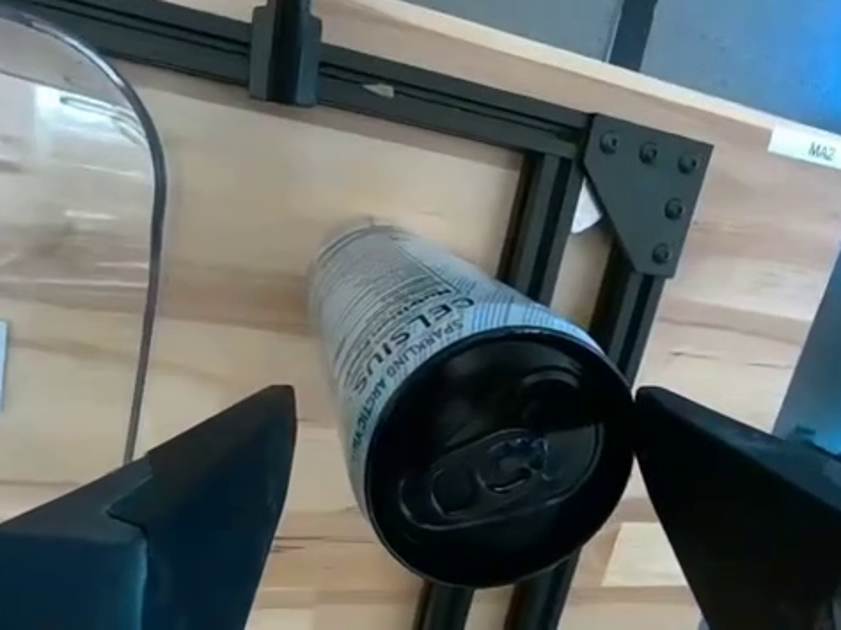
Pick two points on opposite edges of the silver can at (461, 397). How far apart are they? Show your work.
True span ~ 5.3 cm
Endpoints: (339, 427), (610, 362)
Span in pixels = sqrt((610 - 339)**2 + (427 - 362)**2) = 279 px
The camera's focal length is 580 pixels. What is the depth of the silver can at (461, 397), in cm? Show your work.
Depth = focal length * true span / span in pixels = 580 * 5.3 / 279 = 11.0 cm
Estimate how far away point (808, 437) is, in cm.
139.8
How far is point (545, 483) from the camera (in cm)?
10.9
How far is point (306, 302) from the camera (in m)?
0.246
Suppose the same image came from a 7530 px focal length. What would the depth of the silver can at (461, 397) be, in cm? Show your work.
Depth = focal length * true span / span in pixels = 7530 * 5.3 / 279 = 143.0 cm
